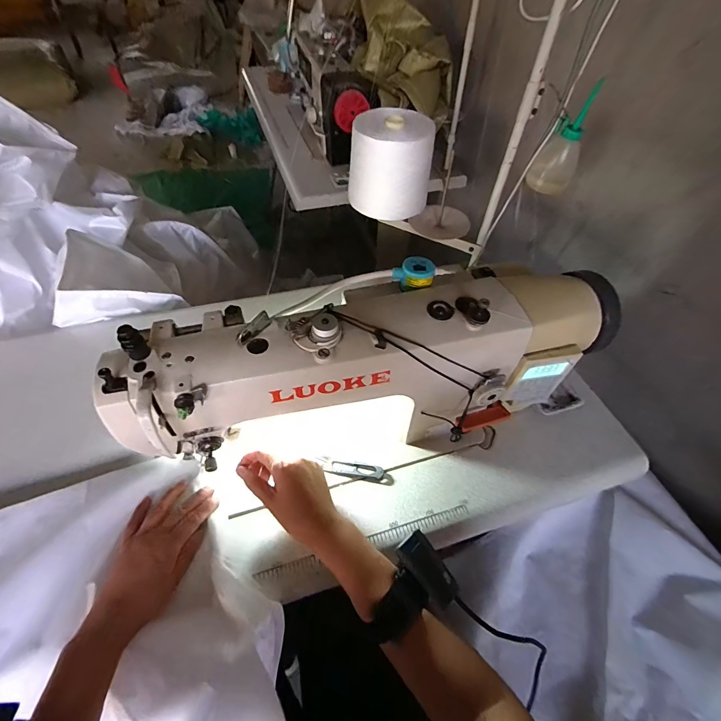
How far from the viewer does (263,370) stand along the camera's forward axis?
350 mm

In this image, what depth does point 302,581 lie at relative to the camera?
433mm

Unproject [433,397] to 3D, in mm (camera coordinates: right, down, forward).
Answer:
(94, 47, 462)

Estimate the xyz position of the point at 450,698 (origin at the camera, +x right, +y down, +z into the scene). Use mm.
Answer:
(82, 307, 327)

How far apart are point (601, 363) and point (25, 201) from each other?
1.48 metres

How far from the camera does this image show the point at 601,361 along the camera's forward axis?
1022 mm

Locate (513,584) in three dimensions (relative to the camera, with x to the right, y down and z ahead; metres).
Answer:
(0.267, 0.391, 0.630)

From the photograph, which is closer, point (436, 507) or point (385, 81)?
point (436, 507)

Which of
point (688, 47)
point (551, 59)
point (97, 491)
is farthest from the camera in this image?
point (688, 47)

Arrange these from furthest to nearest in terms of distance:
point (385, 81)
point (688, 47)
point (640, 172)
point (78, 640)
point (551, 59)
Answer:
point (385, 81) → point (640, 172) → point (688, 47) → point (551, 59) → point (78, 640)

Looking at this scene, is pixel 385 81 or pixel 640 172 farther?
pixel 385 81

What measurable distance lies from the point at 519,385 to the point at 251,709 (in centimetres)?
46.7

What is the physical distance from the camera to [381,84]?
96.8 centimetres

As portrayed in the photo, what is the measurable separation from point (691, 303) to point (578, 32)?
2.052ft

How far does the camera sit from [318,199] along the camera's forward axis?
1008mm

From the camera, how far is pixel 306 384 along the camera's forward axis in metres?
0.37

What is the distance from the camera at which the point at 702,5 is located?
56.7cm

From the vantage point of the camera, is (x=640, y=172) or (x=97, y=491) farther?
(x=640, y=172)

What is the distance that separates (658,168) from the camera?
68.3cm

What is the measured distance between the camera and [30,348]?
627 millimetres

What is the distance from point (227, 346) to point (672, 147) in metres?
0.84

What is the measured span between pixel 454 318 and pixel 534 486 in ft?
1.03

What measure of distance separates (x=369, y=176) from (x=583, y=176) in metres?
0.53
